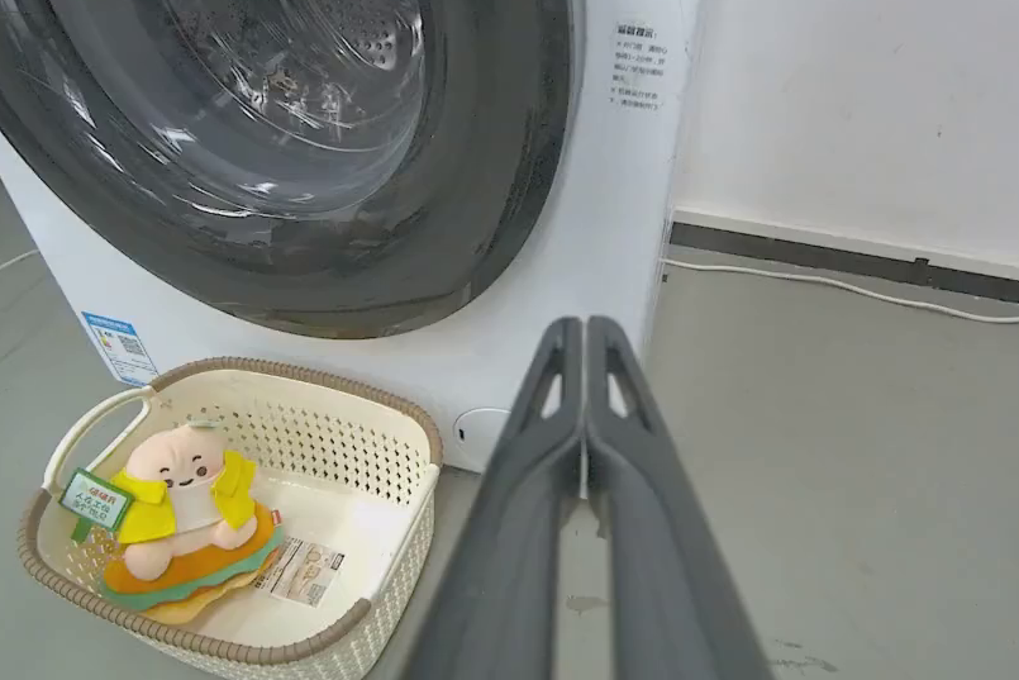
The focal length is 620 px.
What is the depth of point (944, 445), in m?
0.74
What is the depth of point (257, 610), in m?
0.55
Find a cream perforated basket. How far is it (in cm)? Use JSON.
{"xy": [338, 440], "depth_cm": 61.9}
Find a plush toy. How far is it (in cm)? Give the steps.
Pixel: (198, 535)
Endpoints: (132, 454), (220, 594)
Span in pixels = √((220 − 132)² + (594 − 454)²) = 165 px
Actual span ≈ 14.2 cm
Depth = focal length × actual span ÷ span in pixels = 620 × 14.2 ÷ 165 = 53.4 cm
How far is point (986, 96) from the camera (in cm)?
78.9
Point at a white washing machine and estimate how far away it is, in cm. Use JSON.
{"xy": [315, 60], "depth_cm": 48.1}
